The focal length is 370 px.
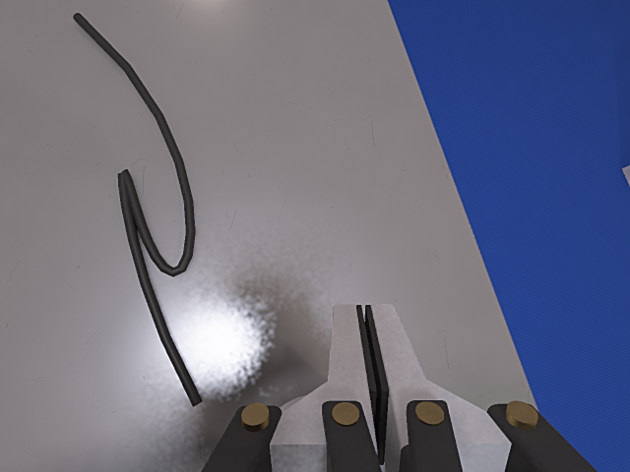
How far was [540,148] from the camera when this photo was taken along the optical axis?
141.9cm

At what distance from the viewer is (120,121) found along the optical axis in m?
0.232

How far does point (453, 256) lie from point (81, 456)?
0.241 m

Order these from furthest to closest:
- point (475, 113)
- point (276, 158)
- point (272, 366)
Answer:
point (475, 113), point (276, 158), point (272, 366)

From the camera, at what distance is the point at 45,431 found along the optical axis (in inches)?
7.51

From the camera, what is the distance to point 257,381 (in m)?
0.212

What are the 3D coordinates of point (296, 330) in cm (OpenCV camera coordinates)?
(-1.1, 5.6, 22.2)

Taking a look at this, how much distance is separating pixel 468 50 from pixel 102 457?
168.5 centimetres

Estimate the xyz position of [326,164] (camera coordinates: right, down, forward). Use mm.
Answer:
(8, -48, 248)

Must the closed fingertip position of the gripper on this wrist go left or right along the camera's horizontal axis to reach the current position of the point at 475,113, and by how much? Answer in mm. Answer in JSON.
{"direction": "right", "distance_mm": 594}

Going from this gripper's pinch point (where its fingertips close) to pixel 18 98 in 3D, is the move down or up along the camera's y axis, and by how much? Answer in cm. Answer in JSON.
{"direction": "up", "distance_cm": 11.0}

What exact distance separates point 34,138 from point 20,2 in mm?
95

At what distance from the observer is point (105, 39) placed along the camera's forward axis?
0.782ft

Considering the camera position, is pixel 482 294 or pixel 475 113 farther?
pixel 475 113

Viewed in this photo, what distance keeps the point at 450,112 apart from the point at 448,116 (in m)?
0.019

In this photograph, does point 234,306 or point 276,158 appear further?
point 276,158

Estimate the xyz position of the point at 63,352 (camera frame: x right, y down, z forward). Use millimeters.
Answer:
(-135, 62, 200)

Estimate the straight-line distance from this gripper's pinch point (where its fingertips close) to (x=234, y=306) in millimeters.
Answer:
133

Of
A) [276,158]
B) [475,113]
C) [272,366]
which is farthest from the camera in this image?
[475,113]

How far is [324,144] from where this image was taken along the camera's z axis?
25.1 cm

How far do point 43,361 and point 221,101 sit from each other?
7.17 inches

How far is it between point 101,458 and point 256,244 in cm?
13.7

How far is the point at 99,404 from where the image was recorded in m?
0.197

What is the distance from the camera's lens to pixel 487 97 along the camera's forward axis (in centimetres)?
143.1

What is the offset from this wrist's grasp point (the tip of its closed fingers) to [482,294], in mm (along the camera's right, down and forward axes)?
(98, 11, 145)

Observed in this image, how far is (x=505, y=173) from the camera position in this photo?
1369mm
